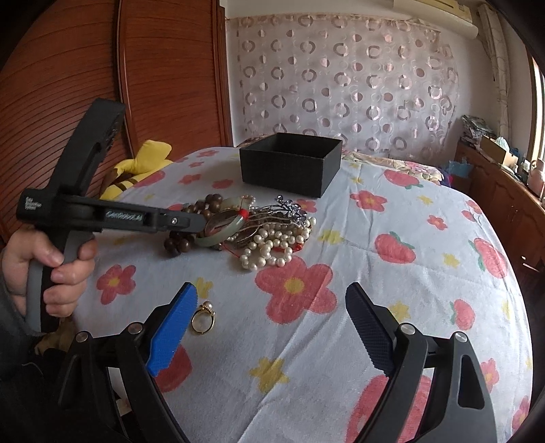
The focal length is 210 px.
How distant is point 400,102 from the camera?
1.406m

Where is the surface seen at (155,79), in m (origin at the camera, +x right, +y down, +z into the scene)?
(-0.544, -0.707, 0.678)

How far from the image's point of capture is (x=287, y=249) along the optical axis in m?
0.191

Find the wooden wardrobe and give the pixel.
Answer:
(102, 85)

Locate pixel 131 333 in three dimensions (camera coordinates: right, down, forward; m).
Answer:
(-0.055, 0.041, 0.061)

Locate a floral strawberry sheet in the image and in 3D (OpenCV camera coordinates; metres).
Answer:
(375, 273), at (0.093, 0.039, 0.171)

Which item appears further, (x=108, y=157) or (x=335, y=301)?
(x=108, y=157)

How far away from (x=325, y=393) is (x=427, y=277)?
0.145m

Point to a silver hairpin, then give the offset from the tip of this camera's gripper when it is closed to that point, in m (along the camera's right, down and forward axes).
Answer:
(286, 208), offset (0.014, -0.059, 0.089)

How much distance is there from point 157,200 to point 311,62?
2.040m

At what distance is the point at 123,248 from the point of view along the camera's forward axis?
0.685 ft

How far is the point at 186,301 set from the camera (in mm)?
95

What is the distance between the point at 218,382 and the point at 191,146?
1209mm

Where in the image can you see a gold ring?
(203, 320)

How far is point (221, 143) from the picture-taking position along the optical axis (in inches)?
52.28

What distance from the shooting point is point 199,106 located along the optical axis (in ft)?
3.363

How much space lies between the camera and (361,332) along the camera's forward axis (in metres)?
0.087

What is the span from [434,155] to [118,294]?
2357 millimetres

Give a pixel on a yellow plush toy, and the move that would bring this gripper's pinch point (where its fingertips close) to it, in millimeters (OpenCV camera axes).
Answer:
[136,174], offset (-494, -240, 503)

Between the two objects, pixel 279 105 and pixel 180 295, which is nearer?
pixel 180 295

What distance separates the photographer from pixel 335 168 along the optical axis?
31.4 centimetres

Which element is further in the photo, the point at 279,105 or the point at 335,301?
the point at 279,105
